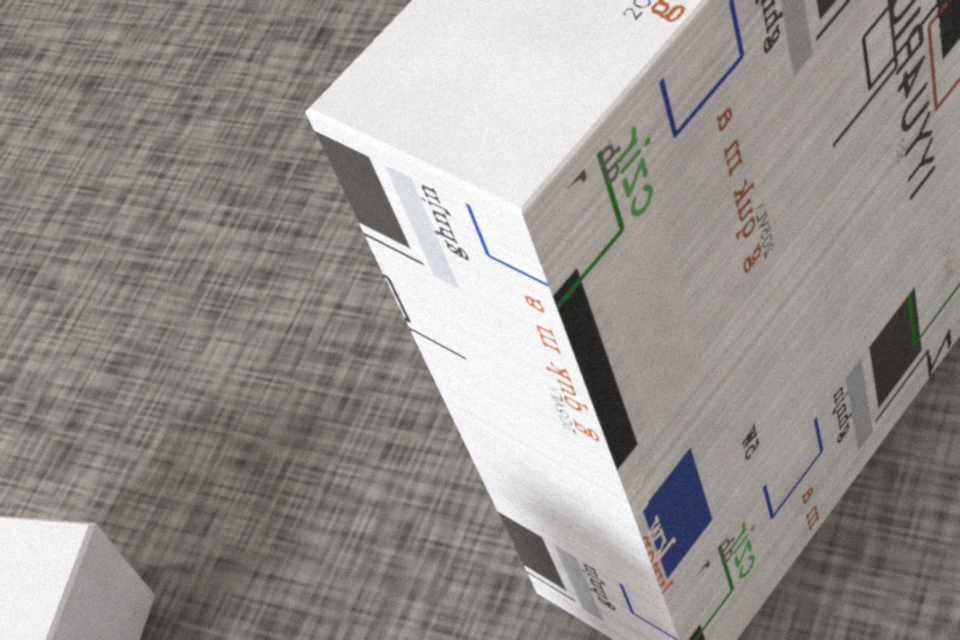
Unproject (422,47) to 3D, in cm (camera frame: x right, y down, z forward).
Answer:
(-1.2, -5.6, 38.4)

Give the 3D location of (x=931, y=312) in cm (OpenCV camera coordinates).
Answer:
(13.0, -0.2, 53.6)

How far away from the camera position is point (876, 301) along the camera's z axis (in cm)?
50.1

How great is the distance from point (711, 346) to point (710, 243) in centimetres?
3.2

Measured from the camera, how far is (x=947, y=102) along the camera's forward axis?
0.484 meters

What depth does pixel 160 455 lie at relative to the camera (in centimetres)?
61.4

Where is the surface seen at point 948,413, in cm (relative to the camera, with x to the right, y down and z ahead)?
(13.8, 2.8, 54.9)

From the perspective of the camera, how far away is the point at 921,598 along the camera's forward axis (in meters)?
0.516

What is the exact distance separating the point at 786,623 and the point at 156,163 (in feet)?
1.005

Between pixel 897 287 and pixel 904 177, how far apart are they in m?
0.039

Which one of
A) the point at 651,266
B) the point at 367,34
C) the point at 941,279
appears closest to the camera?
the point at 651,266

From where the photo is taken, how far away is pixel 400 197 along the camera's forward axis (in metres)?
0.384

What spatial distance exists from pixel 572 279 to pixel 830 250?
0.114 meters

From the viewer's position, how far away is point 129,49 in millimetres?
738

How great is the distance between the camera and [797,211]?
0.442 metres

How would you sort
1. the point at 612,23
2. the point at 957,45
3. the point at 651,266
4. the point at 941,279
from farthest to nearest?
the point at 941,279 → the point at 957,45 → the point at 651,266 → the point at 612,23

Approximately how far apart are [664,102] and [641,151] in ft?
0.036

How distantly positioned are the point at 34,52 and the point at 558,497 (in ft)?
1.250

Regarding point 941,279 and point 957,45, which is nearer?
point 957,45

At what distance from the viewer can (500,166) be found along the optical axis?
35.9cm

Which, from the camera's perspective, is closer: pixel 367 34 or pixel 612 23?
pixel 612 23

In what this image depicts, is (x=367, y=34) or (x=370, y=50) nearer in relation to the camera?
(x=370, y=50)

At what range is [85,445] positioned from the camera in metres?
0.624
